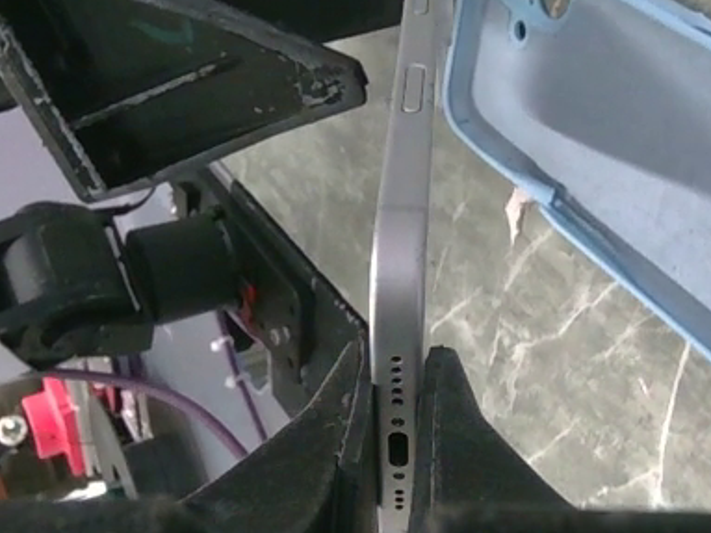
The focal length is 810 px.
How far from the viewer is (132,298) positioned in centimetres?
47.7

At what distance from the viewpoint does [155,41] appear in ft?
0.74

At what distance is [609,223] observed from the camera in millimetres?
241

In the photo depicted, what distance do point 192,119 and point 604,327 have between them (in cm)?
14.3

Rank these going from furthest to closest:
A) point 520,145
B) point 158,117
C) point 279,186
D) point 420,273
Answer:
point 279,186 → point 520,145 → point 158,117 → point 420,273

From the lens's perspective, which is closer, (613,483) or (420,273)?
(420,273)

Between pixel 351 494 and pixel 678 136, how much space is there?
16.7 cm

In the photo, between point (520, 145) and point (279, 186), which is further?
point (279, 186)

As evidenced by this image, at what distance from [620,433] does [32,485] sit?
4.845ft

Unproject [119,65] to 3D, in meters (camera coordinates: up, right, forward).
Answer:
(0.056, -0.065, 0.232)

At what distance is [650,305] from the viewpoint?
222mm

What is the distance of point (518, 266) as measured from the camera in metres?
0.29

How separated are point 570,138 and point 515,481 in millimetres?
185

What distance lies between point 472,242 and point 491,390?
0.203ft

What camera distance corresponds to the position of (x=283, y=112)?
0.765 feet

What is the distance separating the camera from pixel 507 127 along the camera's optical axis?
273 mm

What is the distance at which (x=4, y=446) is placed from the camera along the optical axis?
1496 millimetres

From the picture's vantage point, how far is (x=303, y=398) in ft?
1.64

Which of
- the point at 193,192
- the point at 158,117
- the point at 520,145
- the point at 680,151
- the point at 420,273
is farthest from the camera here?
the point at 193,192

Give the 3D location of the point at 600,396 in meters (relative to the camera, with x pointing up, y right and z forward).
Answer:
(-0.044, 0.083, 0.265)

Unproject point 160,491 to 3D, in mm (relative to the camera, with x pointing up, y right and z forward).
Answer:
(-205, -176, 760)

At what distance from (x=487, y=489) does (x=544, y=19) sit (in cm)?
19.9

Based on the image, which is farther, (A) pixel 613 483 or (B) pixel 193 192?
(B) pixel 193 192
